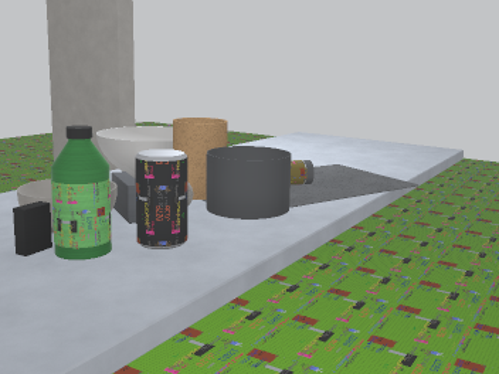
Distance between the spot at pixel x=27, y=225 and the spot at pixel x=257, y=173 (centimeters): 32.6 centimeters
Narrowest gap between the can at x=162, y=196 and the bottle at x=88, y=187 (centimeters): 3.2 centimeters
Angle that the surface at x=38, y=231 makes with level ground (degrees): 90°
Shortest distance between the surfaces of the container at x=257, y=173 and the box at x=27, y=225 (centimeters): 25.2 centimeters
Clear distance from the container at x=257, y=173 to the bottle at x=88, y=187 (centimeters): 19.4 centimeters
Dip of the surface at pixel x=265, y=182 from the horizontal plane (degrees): 90°
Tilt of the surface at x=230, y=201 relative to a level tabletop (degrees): 90°
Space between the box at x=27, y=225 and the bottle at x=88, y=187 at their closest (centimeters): 1.0 centimeters
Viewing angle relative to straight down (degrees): 77°
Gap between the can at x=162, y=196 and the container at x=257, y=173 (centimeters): 10.9 centimeters
